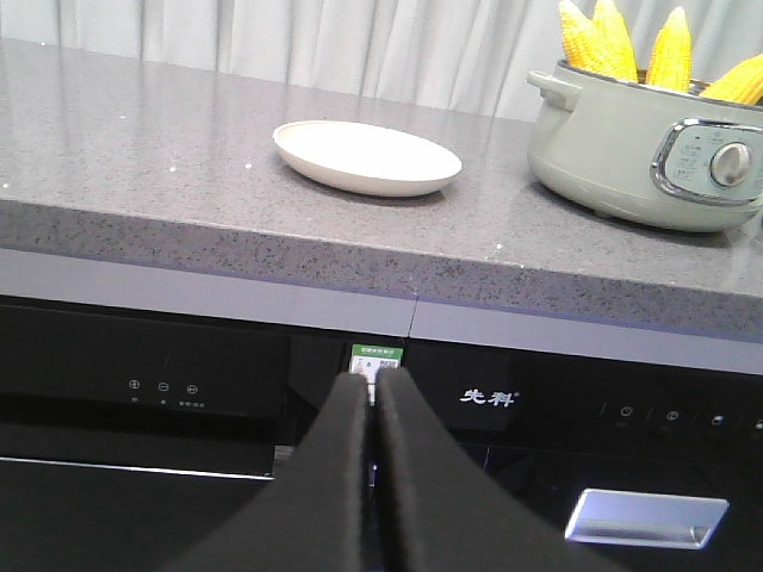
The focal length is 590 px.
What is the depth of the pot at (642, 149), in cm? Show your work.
True size ~ 12.4 cm
Opposite edges: (627, 219), (657, 88)
Apparent size = sqrt((657 - 627)**2 + (219 - 88)**2) = 134 px
Depth = focal length * true size / apparent size = 590 * 12.4 / 134 = 54.6 cm
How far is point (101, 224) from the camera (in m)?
0.441
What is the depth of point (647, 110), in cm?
54.1
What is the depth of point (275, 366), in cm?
51.7
